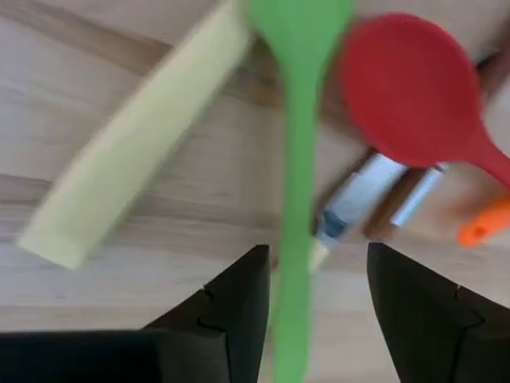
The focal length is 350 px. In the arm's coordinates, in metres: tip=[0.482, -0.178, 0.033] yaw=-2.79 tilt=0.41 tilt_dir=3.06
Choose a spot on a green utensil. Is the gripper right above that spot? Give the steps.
Green utensil: at (298, 160)
Where the gripper would land: (298, 230)
Error right in the image ≈ 0.000 m
Error up in the image ≈ 0.027 m
Image right, in the arm's axes = (cos(yaw), sin(yaw)) = (cos(-2.79), sin(-2.79)) = (-0.939, -0.344)
Image up, in the arm's axes = (-sin(yaw), cos(yaw)) = (0.344, -0.939)
Move = error right · image right + error up · image up = 0.000 · (-0.939, -0.344) + 0.027 · (0.344, -0.939) = (0.009, -0.025) m
Goal = tip + move = (0.482, -0.178) + (0.009, -0.025) = (0.491, -0.203) m
Distance to move = √(0.009² + (-0.025)²) = 0.027 m
Lined up (within 0.02 m)? 0.027 ≥ 0.02, so no
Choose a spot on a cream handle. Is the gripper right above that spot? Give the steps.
Cream handle: at (134, 139)
Where the gripper would land: (298, 230)
Error right in the image ≈ -0.046 m
Error up in the image ≈ 0.037 m
Image right, in the arm's axes = (cos(yaw), sin(yaw)) = (cos(-2.79), sin(-2.79)) = (-0.939, -0.344)
Image up, in the arm's axes = (-sin(yaw), cos(yaw)) = (0.344, -0.939)
Move = error right · image right + error up · image up = -0.046 · (-0.939, -0.344) + 0.037 · (0.344, -0.939) = (0.056, -0.019) m
Goal = tip + move = (0.482, -0.178) + (0.056, -0.019) = (0.538, -0.197) m
Distance to move = √(0.056² + (-0.019)²) = 0.059 m
Lined up (within 0.02 m)? 0.059 ≥ 0.02, so no
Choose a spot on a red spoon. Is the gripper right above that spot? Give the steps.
Red spoon: at (409, 89)
Where the gripper would land: (298, 230)
Error right in the image ≈ 0.038 m
Error up in the image ≈ 0.046 m
Image right, in the arm's axes = (cos(yaw), sin(yaw)) = (cos(-2.79), sin(-2.79)) = (-0.939, -0.344)
Image up, in the arm's axes = (-sin(yaw), cos(yaw)) = (0.344, -0.939)
Move = error right · image right + error up · image up = 0.038 · (-0.939, -0.344) + 0.046 · (0.344, -0.939) = (-0.020, -0.056) m
Goal = tip + move = (0.482, -0.178) + (-0.020, -0.056) = (0.462, -0.234) m
Distance to move = √((-0.020)² + (-0.056)²) = 0.059 m
Lined up (within 0.02 m)? 0.059 ≥ 0.02, so no
